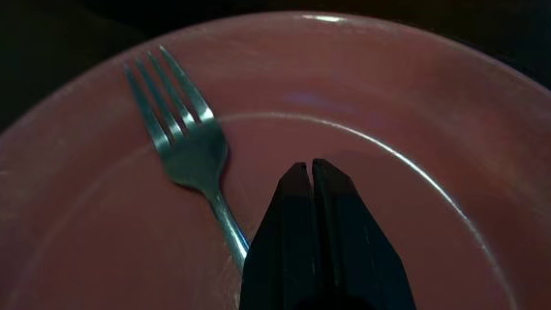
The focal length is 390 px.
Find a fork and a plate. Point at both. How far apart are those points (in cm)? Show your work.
Fork: at (192, 152), depth ≈ 13.2 cm
Plate: at (92, 259), depth ≈ 12.0 cm
Difference across the image ≈ 4.3 cm
Depth difference = 13.2 − 12.0 = 1.2 cm
Straight-line distance = √(difference across the image² + depth difference²) = √(4.3² + 1.2²) = 4.5 cm
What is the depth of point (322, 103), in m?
0.136
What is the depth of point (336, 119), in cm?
13.4
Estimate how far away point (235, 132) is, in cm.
13.8
